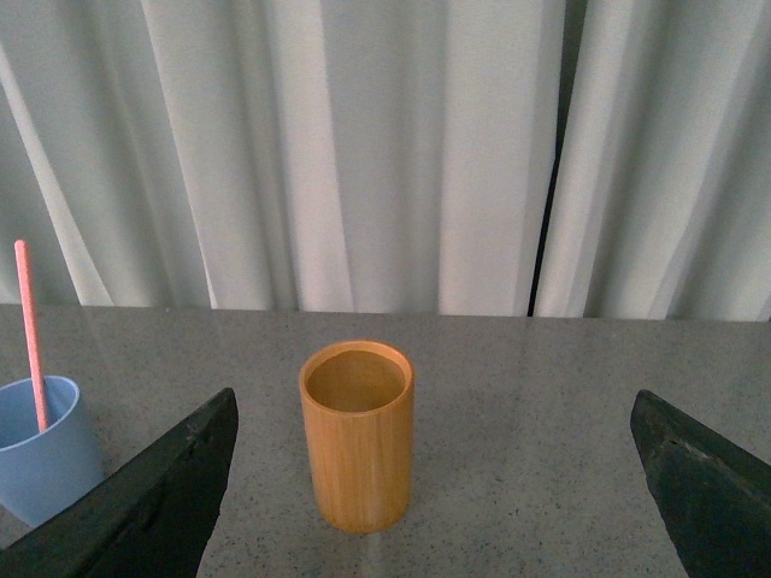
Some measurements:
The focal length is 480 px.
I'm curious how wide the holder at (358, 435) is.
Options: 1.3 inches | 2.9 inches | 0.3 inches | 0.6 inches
2.9 inches
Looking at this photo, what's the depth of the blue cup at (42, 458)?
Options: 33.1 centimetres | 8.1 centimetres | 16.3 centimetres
33.1 centimetres
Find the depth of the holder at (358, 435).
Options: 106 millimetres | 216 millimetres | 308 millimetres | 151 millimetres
308 millimetres
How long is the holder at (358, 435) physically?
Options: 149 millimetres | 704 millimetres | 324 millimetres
149 millimetres
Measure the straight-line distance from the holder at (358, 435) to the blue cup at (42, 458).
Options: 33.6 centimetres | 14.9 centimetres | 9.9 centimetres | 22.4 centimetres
22.4 centimetres
